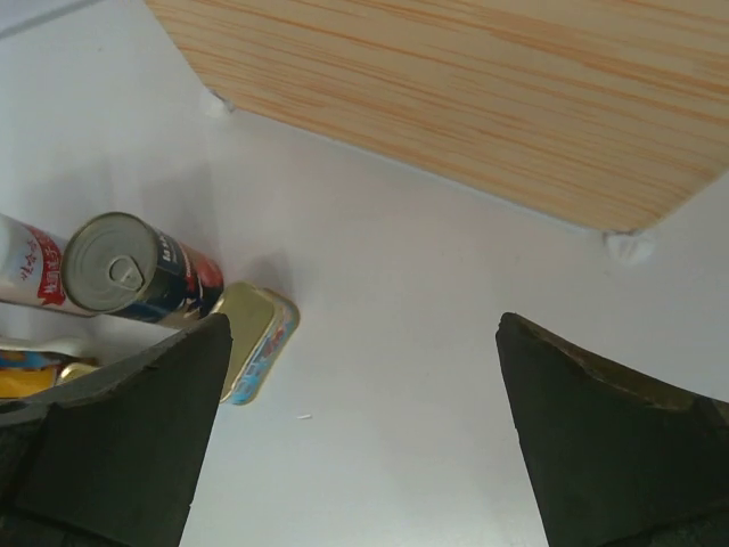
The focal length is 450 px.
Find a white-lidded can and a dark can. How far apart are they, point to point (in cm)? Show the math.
White-lidded can: pixel (31, 251), depth ~ 33.0 cm
Dark can: pixel (125, 268), depth ~ 30.9 cm
Difference in the image plane ~ 8.4 cm
Depth difference = 33.0 - 30.9 = 2.1 cm
Total distance = sqrt(difference in the image plane**2 + depth difference**2) = sqrt(8.4**2 + 2.1**2) = 8.7 cm
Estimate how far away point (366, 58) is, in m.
0.285
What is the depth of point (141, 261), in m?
0.310
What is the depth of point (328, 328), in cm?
38.6
